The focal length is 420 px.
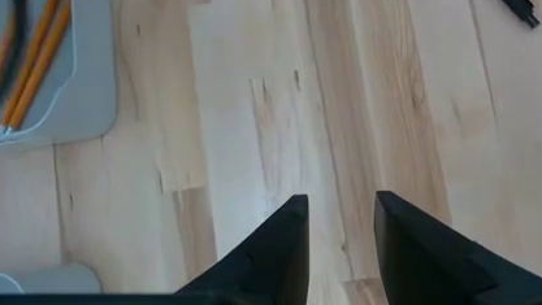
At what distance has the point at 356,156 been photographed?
309mm

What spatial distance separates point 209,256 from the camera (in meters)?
0.327

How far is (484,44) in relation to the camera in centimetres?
29.5

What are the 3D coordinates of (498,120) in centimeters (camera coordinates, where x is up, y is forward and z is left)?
(2.3, 29.0, -16.3)

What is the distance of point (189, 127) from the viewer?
340 millimetres

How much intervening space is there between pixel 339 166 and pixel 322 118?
0.126ft

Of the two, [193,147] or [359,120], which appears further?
[193,147]

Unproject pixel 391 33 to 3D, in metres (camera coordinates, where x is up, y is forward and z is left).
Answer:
(0.091, 0.311, -0.092)

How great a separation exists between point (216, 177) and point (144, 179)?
0.060 m

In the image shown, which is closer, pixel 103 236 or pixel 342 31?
pixel 342 31

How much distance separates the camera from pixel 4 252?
0.366m

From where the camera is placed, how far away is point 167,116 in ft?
1.131

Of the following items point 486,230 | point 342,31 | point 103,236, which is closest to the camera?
point 486,230

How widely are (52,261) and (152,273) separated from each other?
0.088 meters

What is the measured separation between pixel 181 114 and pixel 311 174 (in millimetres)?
115

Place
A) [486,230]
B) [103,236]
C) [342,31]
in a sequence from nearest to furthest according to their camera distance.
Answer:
[486,230], [342,31], [103,236]

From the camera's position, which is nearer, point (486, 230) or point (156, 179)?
point (486, 230)

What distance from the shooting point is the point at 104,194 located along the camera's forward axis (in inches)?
13.82

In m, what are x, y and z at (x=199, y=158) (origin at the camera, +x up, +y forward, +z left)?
(-0.005, 0.336, 0.056)

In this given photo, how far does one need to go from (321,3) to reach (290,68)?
5.7cm

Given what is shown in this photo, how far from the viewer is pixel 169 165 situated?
13.42 inches

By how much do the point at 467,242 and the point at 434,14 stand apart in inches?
10.78

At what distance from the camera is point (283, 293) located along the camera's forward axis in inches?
2.52
